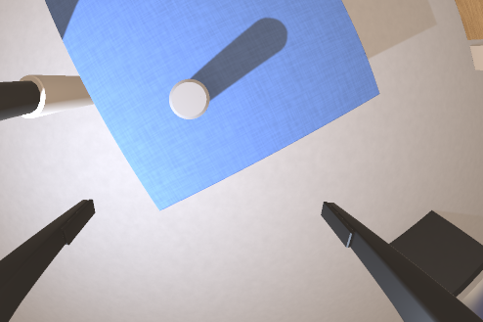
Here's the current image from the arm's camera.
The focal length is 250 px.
[request] Relative to the hand, does the spot at column 190, row 152 fall on the left or right?
[reply] left
[request] Relative to the hand, does the can at column 189, row 99 fall on the left or right?
[reply] left
[request] Relative to the hand, does the spot at column 313, row 129 fall on the left or right?
[reply] right
[request] Relative to the hand, does the spot at column 304, row 82 fall on the left or right?
[reply] right
[request] How far ahead of your fingertips is the spot at column 313, row 129, counting only the way the gripper faces?
[reply] about 14.6 in
